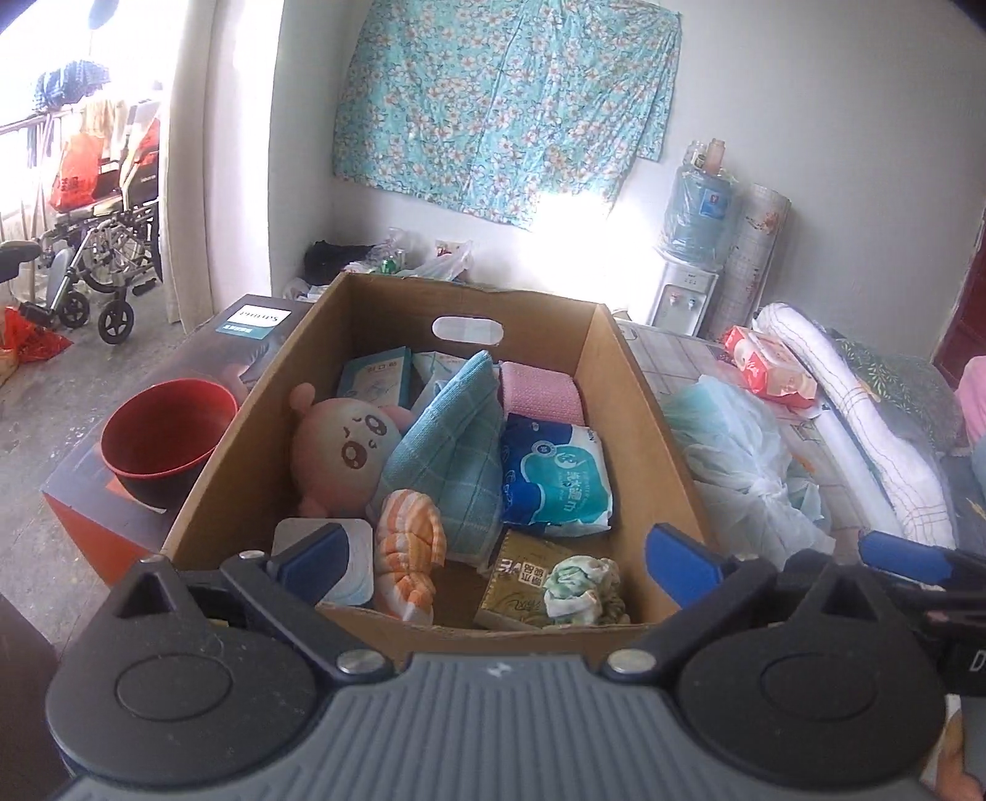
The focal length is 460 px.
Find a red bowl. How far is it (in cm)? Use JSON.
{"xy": [166, 431], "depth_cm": 41.3}
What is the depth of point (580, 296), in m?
2.099
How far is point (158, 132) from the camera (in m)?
1.084
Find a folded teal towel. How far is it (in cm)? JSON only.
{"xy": [456, 449], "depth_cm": 36.2}
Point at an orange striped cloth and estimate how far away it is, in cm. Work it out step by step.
Location: (409, 554)
Edges: (374, 554), (446, 557)
Size in the image = sqrt((446 - 374)^2 + (557 - 554)^2) = 72 px
Actual size ≈ 4.5 cm
Distance from the camera = focal length * actual size / size in the image = 460 * 4.5 / 72 = 28.8 cm
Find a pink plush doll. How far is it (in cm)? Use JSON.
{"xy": [342, 453], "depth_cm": 31.8}
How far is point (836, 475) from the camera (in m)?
0.508
